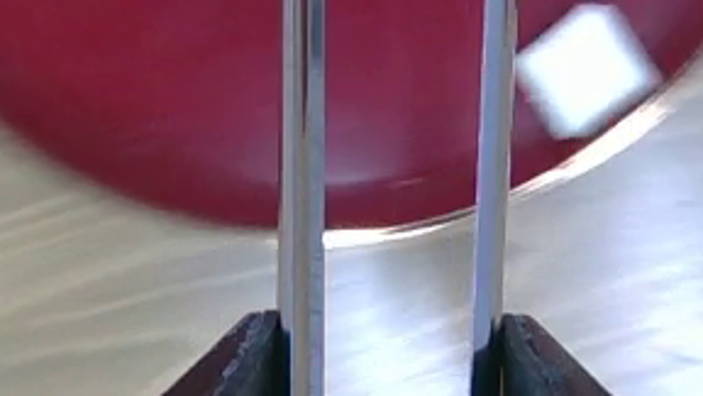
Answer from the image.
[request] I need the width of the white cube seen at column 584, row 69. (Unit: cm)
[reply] 3.6
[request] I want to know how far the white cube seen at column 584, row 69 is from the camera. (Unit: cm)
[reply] 28.0
